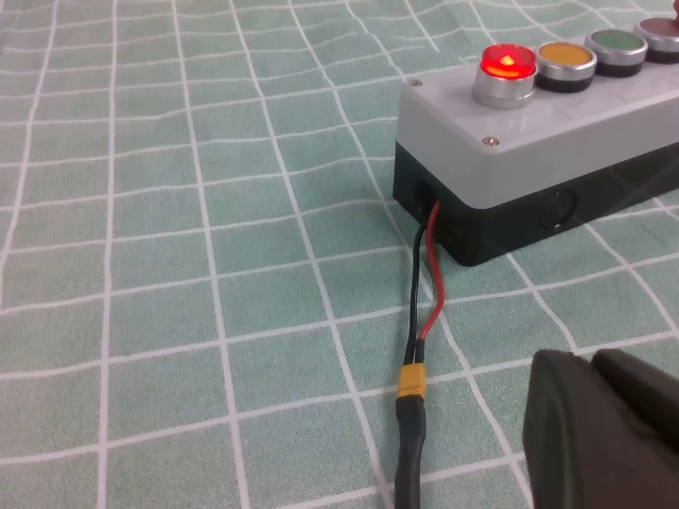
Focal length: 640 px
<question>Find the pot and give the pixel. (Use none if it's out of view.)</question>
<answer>none</answer>
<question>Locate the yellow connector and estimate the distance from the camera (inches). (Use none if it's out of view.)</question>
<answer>(412, 380), 10 in</answer>
